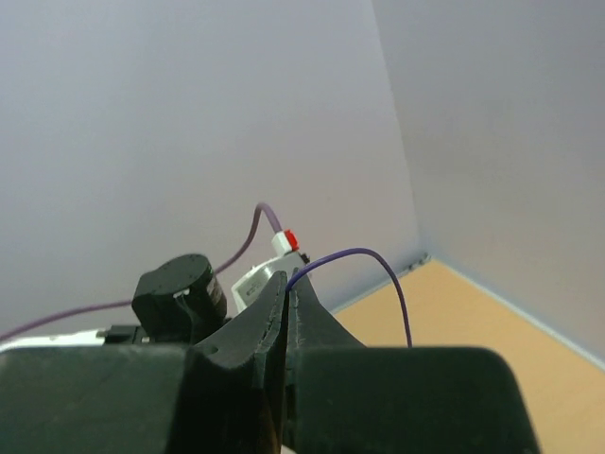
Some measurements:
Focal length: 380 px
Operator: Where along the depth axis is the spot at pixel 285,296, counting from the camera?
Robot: about 11.2 centimetres
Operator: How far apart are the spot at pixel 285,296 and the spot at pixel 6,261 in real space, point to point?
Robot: about 66.3 centimetres
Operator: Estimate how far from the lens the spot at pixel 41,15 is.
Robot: about 49.1 centimetres
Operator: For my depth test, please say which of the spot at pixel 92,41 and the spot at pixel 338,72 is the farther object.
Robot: the spot at pixel 338,72
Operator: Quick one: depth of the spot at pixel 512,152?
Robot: about 52.9 centimetres
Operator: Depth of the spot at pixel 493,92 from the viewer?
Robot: about 51.2 centimetres
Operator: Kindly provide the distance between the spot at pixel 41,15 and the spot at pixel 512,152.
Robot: about 67.1 centimetres
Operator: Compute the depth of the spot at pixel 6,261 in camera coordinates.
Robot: about 58.3 centimetres
